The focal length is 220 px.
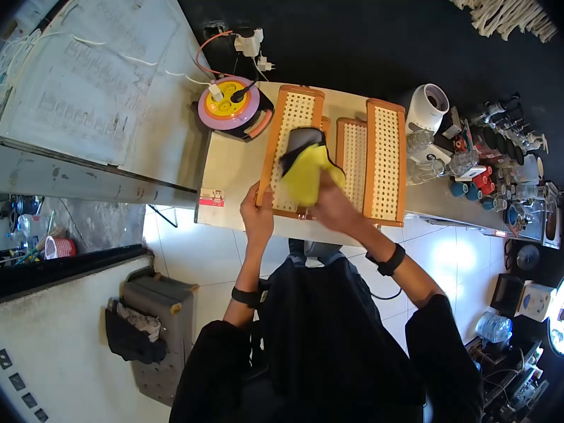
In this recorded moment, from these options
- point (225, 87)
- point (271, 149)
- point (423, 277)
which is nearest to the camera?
point (423, 277)

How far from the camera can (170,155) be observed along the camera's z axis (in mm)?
566

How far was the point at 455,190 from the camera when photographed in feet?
2.27

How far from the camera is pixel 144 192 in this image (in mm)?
466

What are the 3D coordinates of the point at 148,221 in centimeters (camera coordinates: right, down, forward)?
(-105.7, 8.2, 148.3)

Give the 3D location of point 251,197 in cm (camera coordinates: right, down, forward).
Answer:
(-6.1, -2.7, 43.0)

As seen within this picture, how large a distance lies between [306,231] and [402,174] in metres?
0.33

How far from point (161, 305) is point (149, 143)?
1.01m

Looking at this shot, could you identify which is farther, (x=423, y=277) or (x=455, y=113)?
(x=455, y=113)

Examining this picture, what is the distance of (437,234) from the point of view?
148.0 centimetres

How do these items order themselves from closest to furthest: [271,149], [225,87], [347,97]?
[271,149] → [225,87] → [347,97]

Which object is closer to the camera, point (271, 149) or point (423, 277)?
point (423, 277)

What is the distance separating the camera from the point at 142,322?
0.92 m

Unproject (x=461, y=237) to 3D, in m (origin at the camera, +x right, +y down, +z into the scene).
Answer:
(1.637, 0.234, 1.464)

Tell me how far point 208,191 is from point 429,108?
30.33 inches

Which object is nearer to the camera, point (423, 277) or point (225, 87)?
point (423, 277)

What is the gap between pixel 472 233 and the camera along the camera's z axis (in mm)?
1435

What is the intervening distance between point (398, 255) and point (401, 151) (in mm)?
255

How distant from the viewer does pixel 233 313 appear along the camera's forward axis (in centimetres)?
38.5

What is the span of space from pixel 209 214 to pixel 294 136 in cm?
34.5

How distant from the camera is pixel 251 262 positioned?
0.41 metres

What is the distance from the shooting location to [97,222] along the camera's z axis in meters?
1.47

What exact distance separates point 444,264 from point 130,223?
2727 mm
